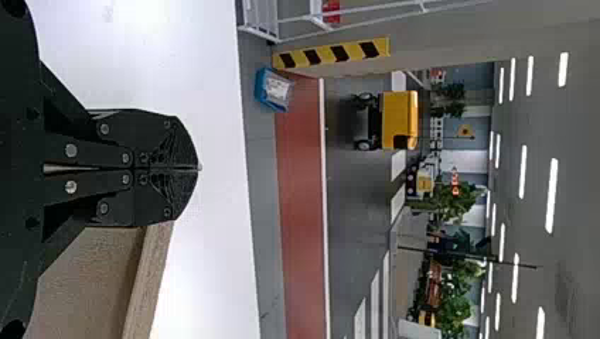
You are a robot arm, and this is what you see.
- How much is the width of the yellow machine at column 398, row 102?
- approx. 0.42 meters
- Distance between the yellow machine at column 398, row 102 and the yellow vehicle at column 388, row 130 please
- approx. 0.36 meters
- Checking: how far is the yellow vehicle at column 388, row 130 from my camera right now?
- approx. 3.81 meters
- At what distance from the camera does the yellow machine at column 398, row 102 appear?
- approx. 3.76 meters
